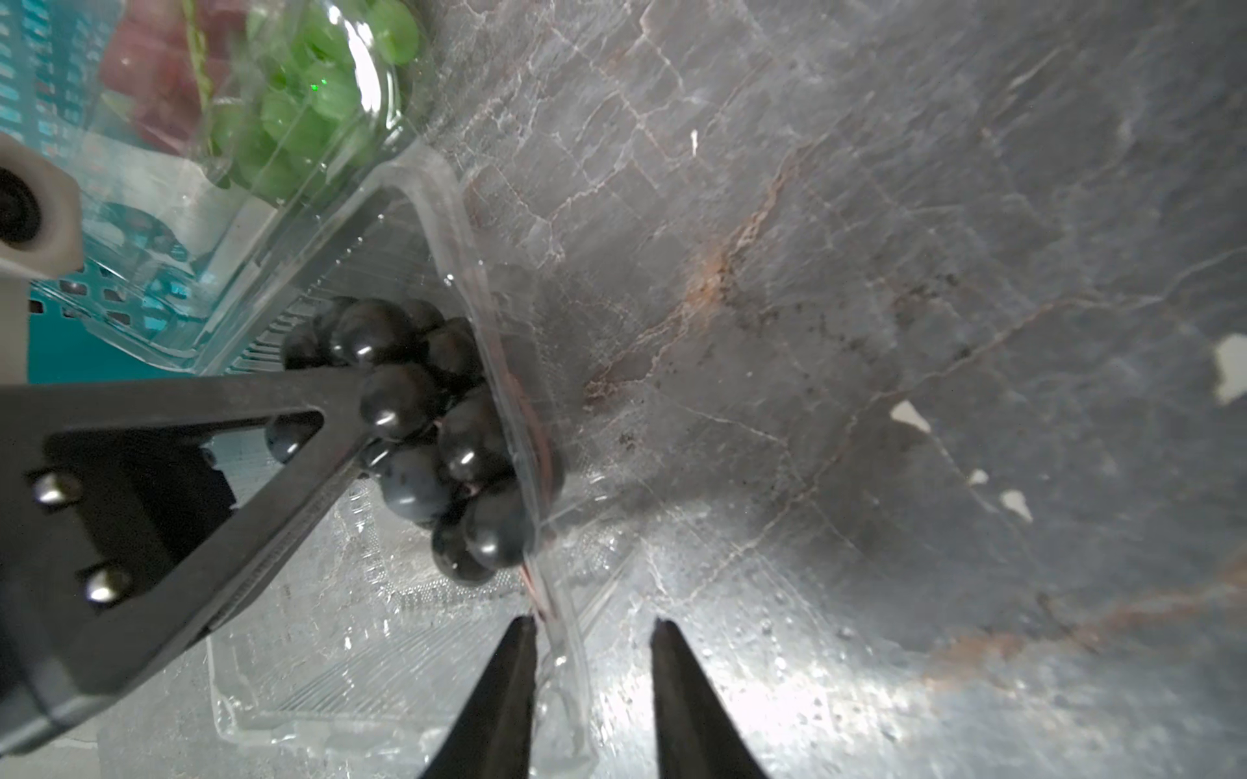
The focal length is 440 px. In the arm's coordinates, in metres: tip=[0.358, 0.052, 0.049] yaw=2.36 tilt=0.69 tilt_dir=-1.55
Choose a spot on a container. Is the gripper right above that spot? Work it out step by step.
Container: pixel (348, 663)
Going straight down, the gripper lands at: (675, 570)
Error right in the image ≈ -0.178 m
Error up in the image ≈ -0.082 m
Image right, in the arm's axes = (cos(yaw), sin(yaw)) = (cos(2.36), sin(2.36)) = (-0.710, 0.704)
Image up, in the arm's axes = (-sin(yaw), cos(yaw)) = (-0.704, -0.710)
Move = error right * image right + error up * image up = -0.178 * (-0.710, 0.704) + (-0.082) * (-0.704, -0.710) = (0.184, -0.067) m
New position = tip + move = (0.358, 0.052) + (0.184, -0.067) = (0.542, -0.015) m
Distance to move = sqrt(0.184^2 + (-0.067)^2) = 0.196 m
Lined up (within 0.02 m)? 0.196 >= 0.02, so no
